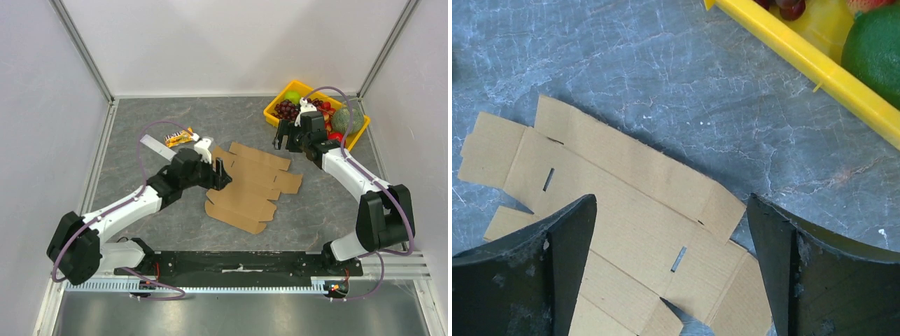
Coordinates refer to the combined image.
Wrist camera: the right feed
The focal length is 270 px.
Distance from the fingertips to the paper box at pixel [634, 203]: 6 in.
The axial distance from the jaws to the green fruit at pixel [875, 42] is 4 in.
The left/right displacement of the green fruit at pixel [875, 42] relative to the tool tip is 5 in to the right.
